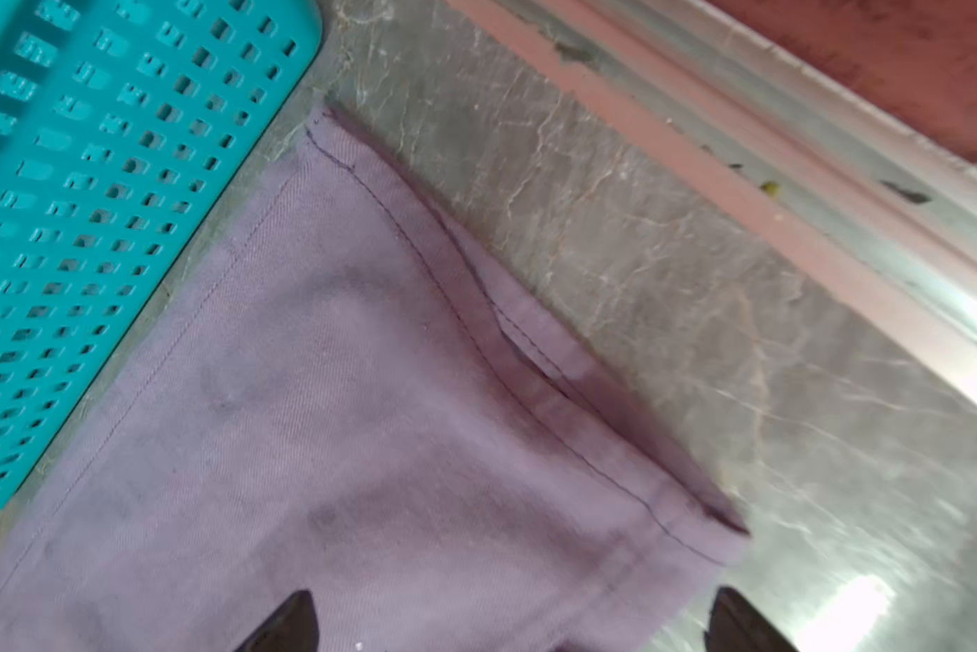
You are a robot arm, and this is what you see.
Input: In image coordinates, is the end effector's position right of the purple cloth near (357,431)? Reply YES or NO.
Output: YES
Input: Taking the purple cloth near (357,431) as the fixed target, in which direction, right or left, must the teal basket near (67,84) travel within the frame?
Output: right
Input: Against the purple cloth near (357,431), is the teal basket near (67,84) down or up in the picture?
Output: up
